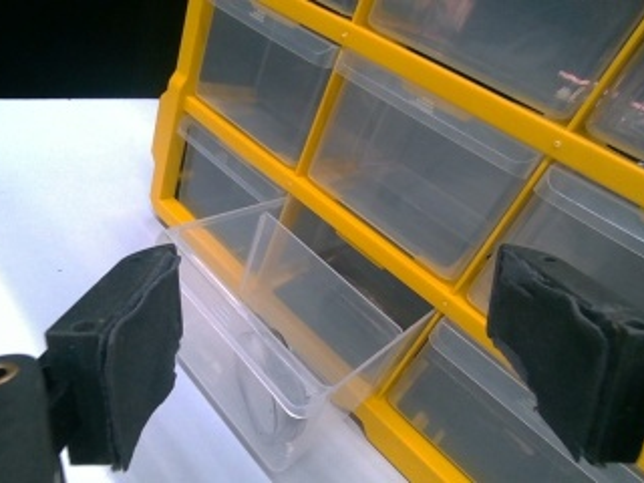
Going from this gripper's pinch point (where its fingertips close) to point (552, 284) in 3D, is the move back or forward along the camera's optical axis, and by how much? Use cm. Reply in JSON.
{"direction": "back", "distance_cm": 3.1}

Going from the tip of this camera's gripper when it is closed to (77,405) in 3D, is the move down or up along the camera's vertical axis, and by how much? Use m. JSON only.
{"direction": "down", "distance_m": 0.018}

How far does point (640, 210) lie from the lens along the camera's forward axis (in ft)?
0.59

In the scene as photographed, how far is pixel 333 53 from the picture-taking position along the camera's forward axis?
0.802ft

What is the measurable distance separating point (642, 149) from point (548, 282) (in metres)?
0.14

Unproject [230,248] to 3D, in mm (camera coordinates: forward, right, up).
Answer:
(271, -57, -4)

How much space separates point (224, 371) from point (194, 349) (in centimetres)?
2.9

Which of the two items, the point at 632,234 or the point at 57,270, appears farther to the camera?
the point at 57,270

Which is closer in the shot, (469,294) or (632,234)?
(632,234)

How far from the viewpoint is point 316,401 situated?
0.580 ft

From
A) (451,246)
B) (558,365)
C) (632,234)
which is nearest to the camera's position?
(558,365)

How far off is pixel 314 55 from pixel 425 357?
18.4cm

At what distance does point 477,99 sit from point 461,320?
0.11 metres

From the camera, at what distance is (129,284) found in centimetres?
7.7

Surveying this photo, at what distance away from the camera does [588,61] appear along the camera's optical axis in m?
0.18

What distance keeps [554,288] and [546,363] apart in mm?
14

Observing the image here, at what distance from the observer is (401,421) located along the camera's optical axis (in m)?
0.28

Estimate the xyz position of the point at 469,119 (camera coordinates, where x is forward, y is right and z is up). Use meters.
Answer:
(0.210, 0.069, 0.057)

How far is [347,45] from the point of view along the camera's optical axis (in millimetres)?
238

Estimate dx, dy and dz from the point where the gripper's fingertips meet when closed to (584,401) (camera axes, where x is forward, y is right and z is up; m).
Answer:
(-0.040, 0.040, -0.019)

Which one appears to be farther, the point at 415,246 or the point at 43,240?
the point at 43,240

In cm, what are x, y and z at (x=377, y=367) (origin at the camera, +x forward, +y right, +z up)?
(22.6, 2.8, -6.5)

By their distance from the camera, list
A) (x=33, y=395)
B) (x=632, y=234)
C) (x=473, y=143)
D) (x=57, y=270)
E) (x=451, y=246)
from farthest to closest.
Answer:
(x=57, y=270)
(x=451, y=246)
(x=473, y=143)
(x=632, y=234)
(x=33, y=395)

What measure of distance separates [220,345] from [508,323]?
6.59 inches

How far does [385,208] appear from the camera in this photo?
254mm

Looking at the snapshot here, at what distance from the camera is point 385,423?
0.27 m

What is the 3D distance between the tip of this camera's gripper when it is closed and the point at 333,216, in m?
0.16
